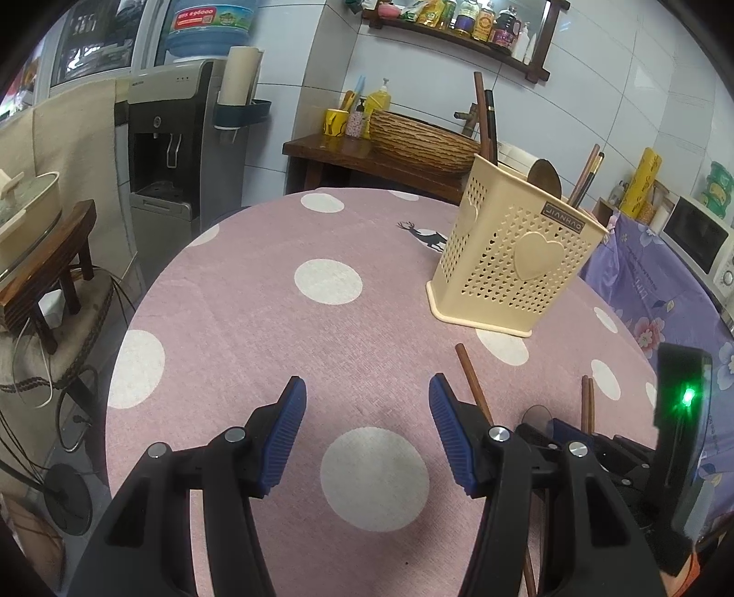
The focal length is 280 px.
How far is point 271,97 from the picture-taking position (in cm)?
64.7

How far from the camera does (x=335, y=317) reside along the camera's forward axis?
24.0 cm

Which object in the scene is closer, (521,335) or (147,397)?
(147,397)

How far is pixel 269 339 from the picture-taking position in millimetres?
206

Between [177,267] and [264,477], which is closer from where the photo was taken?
[264,477]

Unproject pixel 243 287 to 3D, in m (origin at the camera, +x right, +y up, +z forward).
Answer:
(-0.114, 0.019, 0.239)

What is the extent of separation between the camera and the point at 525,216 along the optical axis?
0.620 ft

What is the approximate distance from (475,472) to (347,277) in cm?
24.0

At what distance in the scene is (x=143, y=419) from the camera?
127mm

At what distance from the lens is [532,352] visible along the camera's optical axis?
0.888 feet

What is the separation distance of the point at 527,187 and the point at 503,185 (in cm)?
2.1

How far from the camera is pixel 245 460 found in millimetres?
68

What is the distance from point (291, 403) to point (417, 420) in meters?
0.113

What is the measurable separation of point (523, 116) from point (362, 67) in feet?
2.258

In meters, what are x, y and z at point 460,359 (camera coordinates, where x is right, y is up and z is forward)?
(0.082, -0.045, 0.236)

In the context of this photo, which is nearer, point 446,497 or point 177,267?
point 446,497

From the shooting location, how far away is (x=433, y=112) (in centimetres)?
91.2

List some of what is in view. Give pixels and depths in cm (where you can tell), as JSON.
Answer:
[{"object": "water dispenser", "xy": [178, 151]}, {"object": "wicker basket", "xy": [421, 137], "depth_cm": 65.1}, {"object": "wooden stool", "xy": [50, 257]}]
